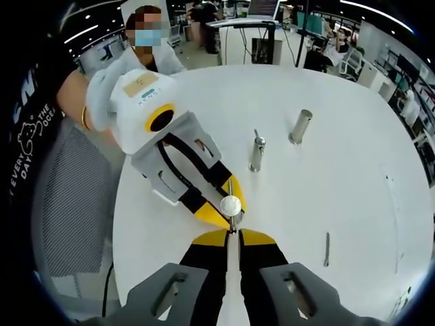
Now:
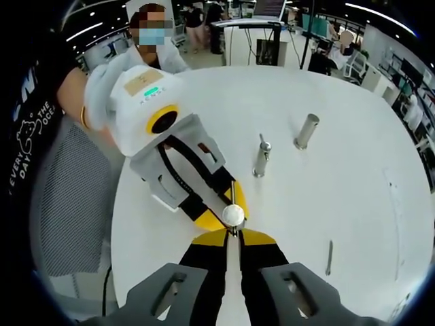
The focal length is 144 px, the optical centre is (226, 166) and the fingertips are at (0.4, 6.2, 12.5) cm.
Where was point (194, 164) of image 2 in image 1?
[192, 160]
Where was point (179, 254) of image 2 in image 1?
[180, 253]
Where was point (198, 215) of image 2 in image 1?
[197, 208]
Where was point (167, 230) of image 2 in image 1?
[168, 225]
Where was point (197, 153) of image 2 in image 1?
[194, 149]
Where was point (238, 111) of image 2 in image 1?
[233, 109]
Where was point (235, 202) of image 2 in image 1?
[232, 194]
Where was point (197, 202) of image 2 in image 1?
[196, 195]
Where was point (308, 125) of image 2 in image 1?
[302, 121]
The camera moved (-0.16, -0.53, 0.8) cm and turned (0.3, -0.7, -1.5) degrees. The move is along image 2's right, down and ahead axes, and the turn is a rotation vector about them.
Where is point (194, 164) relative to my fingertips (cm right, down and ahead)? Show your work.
In image 1: (192, 160)
Lens distortion: small
With the camera's turn undone = (192, 160) rotated by (-0.3, 0.7, 1.5) degrees = (194, 160)
Parallax in y = 160 - 164 = -4 px, too small to triangulate
Depth ≈ 14.3 cm
Right of the camera = (x - centre x) × depth / focal length = (194 - 226) × 14.3 / 144 = -3.2 cm
Down from the camera = (y - centre y) × depth / focal length = (164 - 166) × 14.3 / 144 = -0.2 cm
From the fingertips = (right, down, depth) - fingertips = (-3.2, -0.2, 14.3) - (0.4, 6.2, 12.5) = (-3.6, -6.4, 1.8) cm
Between the fingers? no
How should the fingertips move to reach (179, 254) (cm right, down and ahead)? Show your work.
In image 1: (180, 253)
Lens distortion: too large to triangulate
Depth ≈ 15.5 cm
Right of the camera ≈ -6.2 cm
Down from the camera ≈ 11.5 cm
From the fingertips = (right, down, depth) - fingertips = (-6.2, 11.5, 15.5) - (0.4, 6.2, 12.5) = (-6.6, 5.3, 3.0) cm
Between the fingers? no
